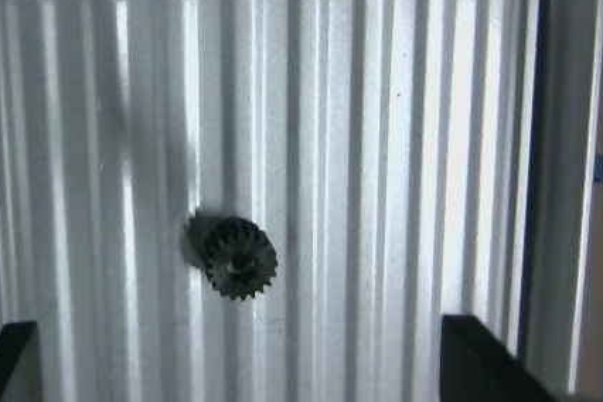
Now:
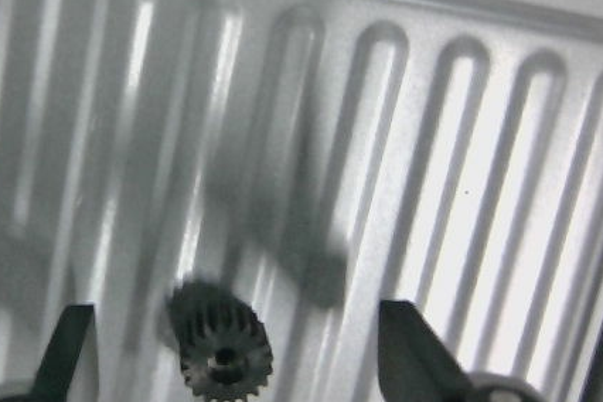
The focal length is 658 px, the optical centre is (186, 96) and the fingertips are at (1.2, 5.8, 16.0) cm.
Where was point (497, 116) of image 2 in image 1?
[408, 31]
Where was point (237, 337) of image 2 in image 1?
[245, 243]
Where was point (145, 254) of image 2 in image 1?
[160, 197]
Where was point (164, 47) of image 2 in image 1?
[142, 33]
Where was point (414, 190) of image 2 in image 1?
[357, 102]
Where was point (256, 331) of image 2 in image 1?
[259, 236]
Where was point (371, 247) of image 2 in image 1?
[334, 153]
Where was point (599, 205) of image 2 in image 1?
[503, 83]
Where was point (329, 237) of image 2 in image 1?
[300, 153]
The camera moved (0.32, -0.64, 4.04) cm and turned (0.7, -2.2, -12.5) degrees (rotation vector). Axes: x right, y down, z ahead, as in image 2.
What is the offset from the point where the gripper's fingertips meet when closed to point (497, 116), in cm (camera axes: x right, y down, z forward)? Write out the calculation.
Match in image 1: (408, 31)
Lens distortion: small
Without the rotation = (408, 31) rotated by (-0.7, 2.2, 12.5) degrees = (444, 91)
Disparity in x = 444 - 497 = -53 px
Pixels from centre = 444 - 186 = 258 px
Depth = (focal length * move right - pixels from centre * move ahead) / disparity = (658 * 0.32 - 258 * 4.04) / (-53) = (210.56 - 1042.32) / (-53) = -831.76 / (-53) = 15.7 cm
Right of the camera = (x - centre x) * depth / focal length = (497 - 186) * 15.7 / 658 = 7.4 cm
Down from the camera = (y - centre y) * depth / focal length = (116 - 96) * 15.7 / 658 = 0.5 cm
Offset = (right, down, depth) - fingertips = (7.4, 0.5, 15.7) - (1.2, 5.8, 16.0) = (6.2, -5.3, -0.3) cm
If I closed now, would that point be between the fingertips? no
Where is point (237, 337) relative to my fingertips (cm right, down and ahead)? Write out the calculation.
Match in image 1: (245, 243)
Lens distortion: small
Without the rotation = (245, 243) rotated by (-0.7, 2.2, 12.5) degrees = (236, 264)
Disparity in y = 264 - 337 = -73 px
Pixels from centre = 264 - 96 = 168 px
Depth = (focal length * move down - pixels from centre * move ahead) / disparity = (658 * (-0.64) - 168 * 4.04) / (-73) = (-421.12 - 678.72) / (-73) = -1099.84 / (-73) = 15.1 cm
Right of the camera = (x - centre x) * depth / focal length = (237 - 186) * 15.1 / 658 = 1.2 cm
Down from the camera = (y - centre y) * depth / focal length = (337 - 96) * 15.1 / 658 = 5.5 cm
Offset = (right, down, depth) - fingertips = (1.2, 5.5, 15.1) - (1.2, 5.8, 16.0) = (0.0, -0.3, -0.9) cm
If I closed now, would that point be between the fingertips? yes
